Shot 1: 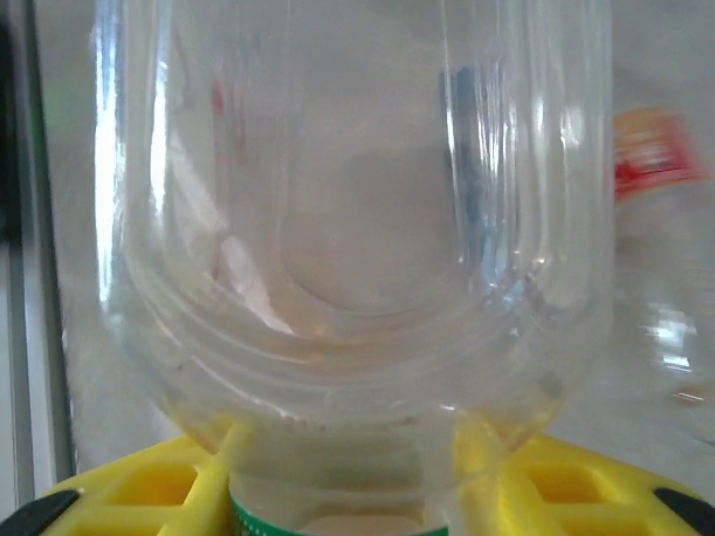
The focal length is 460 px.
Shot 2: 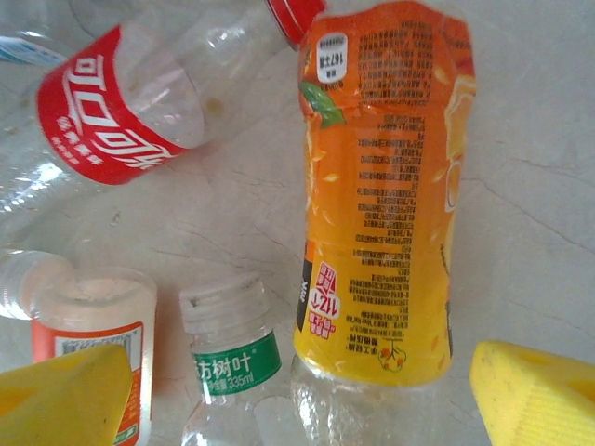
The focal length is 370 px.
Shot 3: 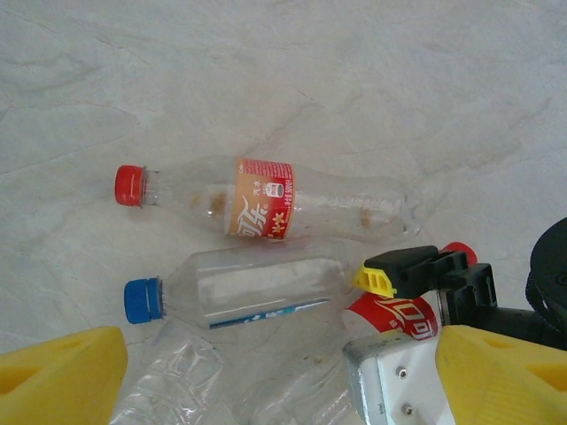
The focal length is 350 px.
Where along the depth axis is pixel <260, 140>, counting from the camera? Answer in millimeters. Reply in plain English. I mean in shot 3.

I'd estimate 329 millimetres.

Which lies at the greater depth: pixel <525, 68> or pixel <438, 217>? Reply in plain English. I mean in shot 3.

Pixel <525, 68> is the more distant one.

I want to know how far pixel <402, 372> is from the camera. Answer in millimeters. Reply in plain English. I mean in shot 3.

Somewhere near 181 millimetres.

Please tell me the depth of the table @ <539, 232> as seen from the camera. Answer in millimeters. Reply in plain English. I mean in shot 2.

Maybe 155 millimetres.

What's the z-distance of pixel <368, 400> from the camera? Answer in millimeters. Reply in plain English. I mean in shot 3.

Estimated at 179 millimetres.

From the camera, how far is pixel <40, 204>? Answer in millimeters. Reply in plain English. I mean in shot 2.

Somewhere near 191 millimetres.

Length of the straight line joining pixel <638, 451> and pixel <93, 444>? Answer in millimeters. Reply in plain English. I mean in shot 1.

I'd say 280 millimetres.

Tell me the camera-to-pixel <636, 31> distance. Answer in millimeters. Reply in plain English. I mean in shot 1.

I'd estimate 335 millimetres.

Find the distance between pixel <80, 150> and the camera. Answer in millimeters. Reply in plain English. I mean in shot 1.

Maybe 309 millimetres.

